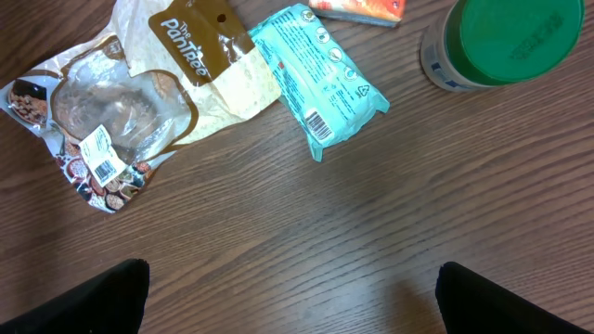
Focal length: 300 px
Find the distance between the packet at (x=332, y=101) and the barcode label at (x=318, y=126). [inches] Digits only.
0.9
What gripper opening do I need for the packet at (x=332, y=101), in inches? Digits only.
2.5
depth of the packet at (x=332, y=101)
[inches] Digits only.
9.9
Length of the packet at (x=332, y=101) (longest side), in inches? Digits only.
4.7
